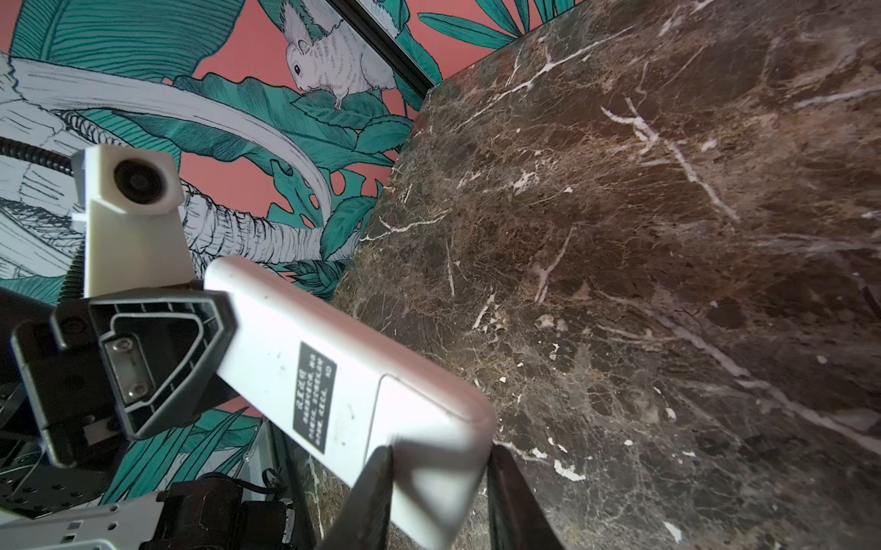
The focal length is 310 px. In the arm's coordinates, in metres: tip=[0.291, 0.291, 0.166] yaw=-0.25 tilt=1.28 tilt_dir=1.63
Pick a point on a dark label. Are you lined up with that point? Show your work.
Dark label: pixel (316, 369)
Spot straight below the gripper: (433, 462)
Offset right in the image ≈ -0.023 m
Offset up in the image ≈ 0.025 m
Image right, in the arm's axes = (cos(yaw), sin(yaw)) = (cos(-0.25), sin(-0.25)) = (0.969, -0.247)
Image up, in the arm's axes = (-sin(yaw), cos(yaw)) = (0.247, 0.969)
Move = offset right × image right + offset up × image up = -0.023 × (0.969, -0.247) + 0.025 × (0.247, 0.969) = (-0.016, 0.030) m
New position = tip + move = (0.291, 0.291) + (-0.016, 0.030) = (0.275, 0.321) m
Length of the move = √((-0.016)² + 0.030²) = 0.034 m
Lined up (within 0.02 m)? 0.034 ≥ 0.02, so no
